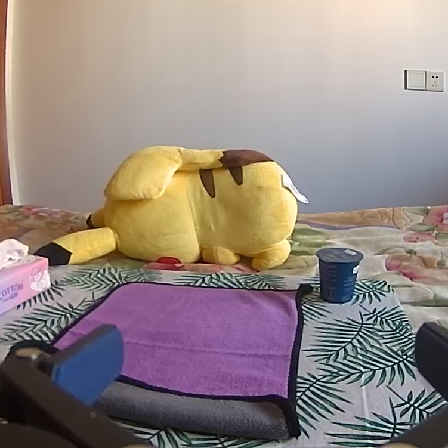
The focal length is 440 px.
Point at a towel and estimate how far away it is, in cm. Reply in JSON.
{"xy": [204, 339], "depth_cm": 50.8}
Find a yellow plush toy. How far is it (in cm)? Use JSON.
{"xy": [204, 213], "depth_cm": 82.6}
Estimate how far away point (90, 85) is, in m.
1.80
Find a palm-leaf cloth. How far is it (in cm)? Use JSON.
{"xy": [351, 358], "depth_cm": 47.5}
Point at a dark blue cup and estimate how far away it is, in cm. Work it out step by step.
Location: (338, 275)
Endpoints: (319, 274), (357, 277)
Size in the image = √((357 − 319)² + (277 − 274)²) = 38 px
Actual size ≈ 5.4 cm
Distance from the camera = focal length × actual size / size in the image = 440 × 5.4 / 38 = 62.5 cm
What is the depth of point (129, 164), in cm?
81.4
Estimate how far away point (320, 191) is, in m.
1.84
